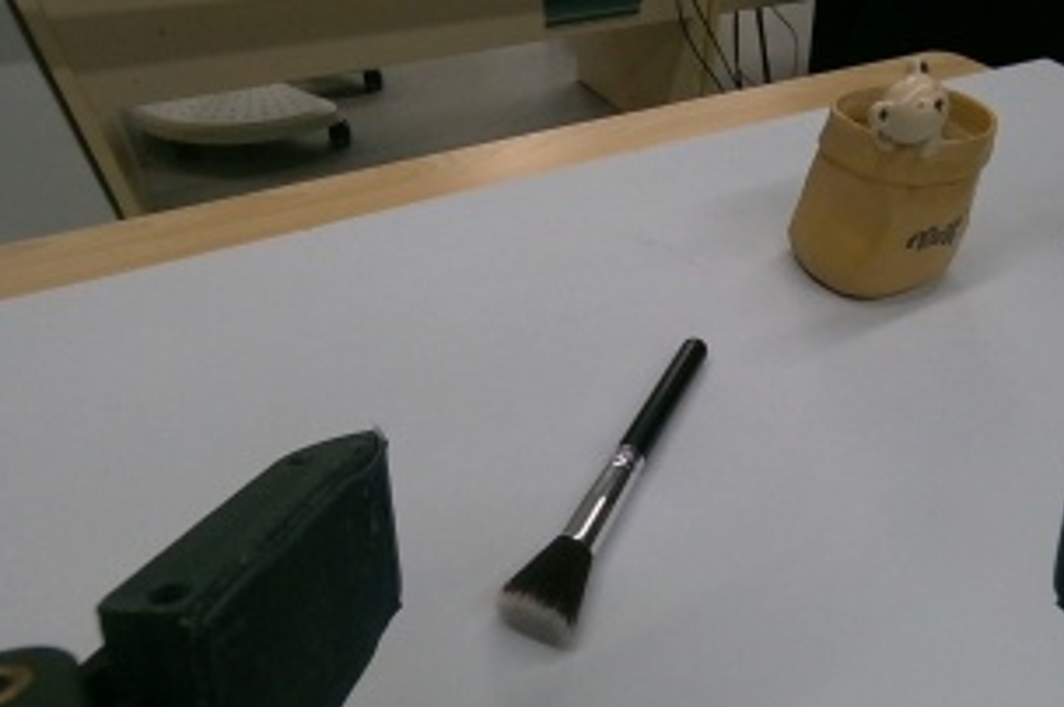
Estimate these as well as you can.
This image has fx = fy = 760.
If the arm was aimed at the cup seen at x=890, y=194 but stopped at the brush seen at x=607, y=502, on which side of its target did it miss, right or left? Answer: left
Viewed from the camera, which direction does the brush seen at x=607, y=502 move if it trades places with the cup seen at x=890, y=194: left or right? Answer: right
